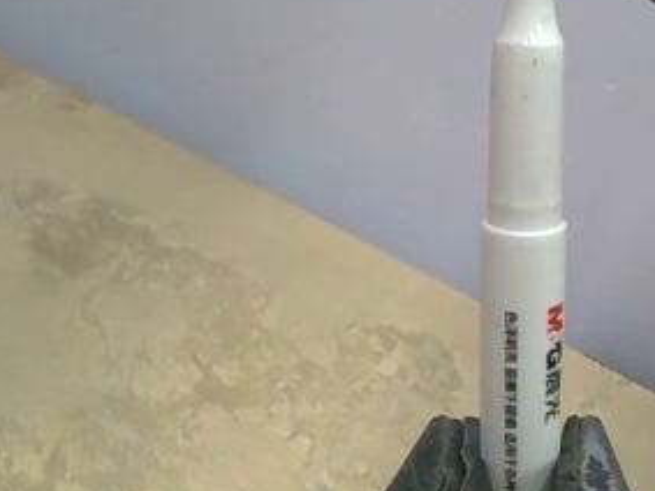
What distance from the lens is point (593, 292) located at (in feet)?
2.397

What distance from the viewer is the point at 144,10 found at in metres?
0.779

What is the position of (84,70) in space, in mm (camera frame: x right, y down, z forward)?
(-174, -130, 816)

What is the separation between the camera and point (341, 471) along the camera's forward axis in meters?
0.542

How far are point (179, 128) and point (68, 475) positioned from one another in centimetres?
36.9

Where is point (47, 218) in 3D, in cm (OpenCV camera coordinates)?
(-15.9, -1.5, 64.6)

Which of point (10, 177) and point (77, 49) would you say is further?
point (77, 49)

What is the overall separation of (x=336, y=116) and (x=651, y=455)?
0.332 metres

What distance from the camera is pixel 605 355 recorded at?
749 millimetres

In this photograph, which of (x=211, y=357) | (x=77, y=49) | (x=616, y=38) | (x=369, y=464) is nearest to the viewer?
(x=369, y=464)

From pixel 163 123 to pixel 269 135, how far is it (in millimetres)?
86

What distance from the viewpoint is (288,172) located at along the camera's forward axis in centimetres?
78.5

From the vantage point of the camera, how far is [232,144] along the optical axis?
0.793 m

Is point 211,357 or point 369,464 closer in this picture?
point 369,464

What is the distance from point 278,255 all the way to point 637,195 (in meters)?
0.253

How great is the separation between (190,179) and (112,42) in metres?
0.136

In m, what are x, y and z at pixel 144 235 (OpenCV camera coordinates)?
(-0.108, -0.006, 0.665)

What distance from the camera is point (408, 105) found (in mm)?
728

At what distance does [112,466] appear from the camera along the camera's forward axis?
19.78 inches

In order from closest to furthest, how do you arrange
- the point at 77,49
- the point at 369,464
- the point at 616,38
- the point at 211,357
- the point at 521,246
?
the point at 521,246 → the point at 369,464 → the point at 211,357 → the point at 616,38 → the point at 77,49

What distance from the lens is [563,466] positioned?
4.47 inches

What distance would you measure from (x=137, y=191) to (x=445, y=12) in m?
0.236
